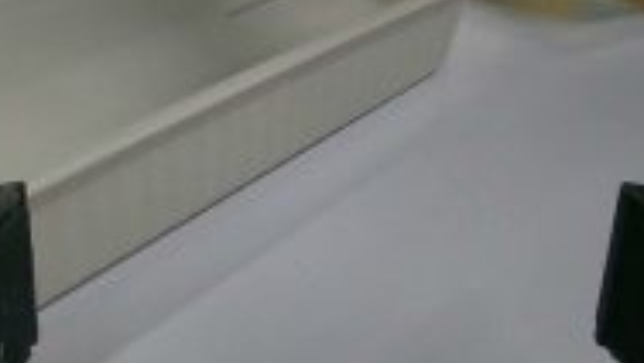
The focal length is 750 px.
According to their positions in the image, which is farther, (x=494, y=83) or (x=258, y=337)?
(x=494, y=83)

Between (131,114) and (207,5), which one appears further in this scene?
(207,5)

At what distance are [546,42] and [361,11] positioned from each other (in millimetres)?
72

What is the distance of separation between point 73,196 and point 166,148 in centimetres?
2.6

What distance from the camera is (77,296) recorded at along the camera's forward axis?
0.576 feet

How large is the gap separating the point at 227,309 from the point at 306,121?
64 mm

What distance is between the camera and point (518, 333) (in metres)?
0.187

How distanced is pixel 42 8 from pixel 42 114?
62mm

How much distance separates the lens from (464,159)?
0.768ft

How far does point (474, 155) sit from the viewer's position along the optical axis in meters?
0.236

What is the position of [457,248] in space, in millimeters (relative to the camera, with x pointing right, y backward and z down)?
(36, -206, 18)

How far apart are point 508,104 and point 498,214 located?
5.6 cm

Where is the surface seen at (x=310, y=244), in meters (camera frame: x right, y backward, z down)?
(-0.004, -0.198, 0.017)

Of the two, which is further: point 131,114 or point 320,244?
point 131,114

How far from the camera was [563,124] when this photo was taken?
0.254 meters

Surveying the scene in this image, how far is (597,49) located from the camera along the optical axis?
293 mm

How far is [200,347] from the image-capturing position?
0.558 feet

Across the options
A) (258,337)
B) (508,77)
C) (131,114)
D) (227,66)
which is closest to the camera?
(258,337)

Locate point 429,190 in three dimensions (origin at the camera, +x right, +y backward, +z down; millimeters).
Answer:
(31, -221, 2)

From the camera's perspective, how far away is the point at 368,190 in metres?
0.217

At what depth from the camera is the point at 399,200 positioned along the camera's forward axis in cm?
21.6

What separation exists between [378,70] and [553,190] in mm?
63

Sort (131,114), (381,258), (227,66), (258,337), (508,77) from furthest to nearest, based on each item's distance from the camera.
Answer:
(508,77)
(227,66)
(131,114)
(381,258)
(258,337)
